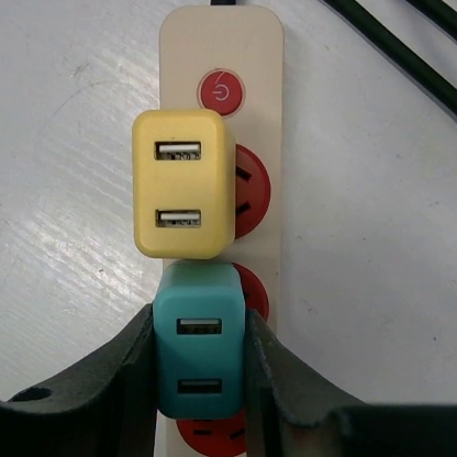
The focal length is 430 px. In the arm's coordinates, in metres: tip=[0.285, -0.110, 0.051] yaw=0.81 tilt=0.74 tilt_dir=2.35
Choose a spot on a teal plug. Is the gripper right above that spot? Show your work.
Teal plug: at (199, 368)
Going straight down, the gripper lands at: (205, 317)
Offset right in the picture ≈ -0.002 m
Offset up in the picture ≈ -0.010 m
Picture right, in the arm's axes = (cos(yaw), sin(yaw)) = (cos(0.81), sin(0.81)) = (0.689, 0.724)
Picture up, in the arm's axes = (-sin(yaw), cos(yaw)) = (-0.724, 0.689)
Move = offset right × picture right + offset up × picture up = -0.002 × (0.689, 0.724) + (-0.010) × (-0.724, 0.689) = (0.006, -0.008) m
Target = tip + move = (0.285, -0.110) + (0.006, -0.008) = (0.291, -0.118) m
Length of the move = √(0.006² + (-0.008)²) = 0.010 m
Lined up (within 0.02 m)? 0.010 < 0.02, so yes
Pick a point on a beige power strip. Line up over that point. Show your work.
Beige power strip: at (222, 44)
Going straight down, the gripper lands at: (205, 317)
Offset right in the picture ≈ 0.006 m
Offset up in the picture ≈ 0.095 m
Picture right, in the arm's axes = (cos(yaw), sin(yaw)) = (cos(0.81), sin(0.81)) = (0.689, 0.724)
Picture up, in the arm's axes = (-sin(yaw), cos(yaw)) = (-0.724, 0.689)
Move = offset right × picture right + offset up × picture up = 0.006 × (0.689, 0.724) + 0.095 × (-0.724, 0.689) = (-0.065, 0.070) m
Target = tip + move = (0.285, -0.110) + (-0.065, 0.070) = (0.220, -0.040) m
Length of the move = √((-0.065)² + 0.070²) = 0.096 m
Lined up to begin with (within 0.02 m)? 0.096 ≥ 0.02, so no
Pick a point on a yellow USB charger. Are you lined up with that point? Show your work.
Yellow USB charger: at (184, 185)
Going straight down, the gripper lands at: (205, 317)
Offset right in the picture ≈ -0.006 m
Offset up in the picture ≈ 0.044 m
Picture right, in the arm's axes = (cos(yaw), sin(yaw)) = (cos(0.81), sin(0.81)) = (0.689, 0.724)
Picture up, in the arm's axes = (-sin(yaw), cos(yaw)) = (-0.724, 0.689)
Move = offset right × picture right + offset up × picture up = -0.006 × (0.689, 0.724) + 0.044 × (-0.724, 0.689) = (-0.036, 0.026) m
Target = tip + move = (0.285, -0.110) + (-0.036, 0.026) = (0.249, -0.084) m
Length of the move = √((-0.036)² + 0.026²) = 0.044 m
Lined up (within 0.02 m)? 0.044 ≥ 0.02, so no
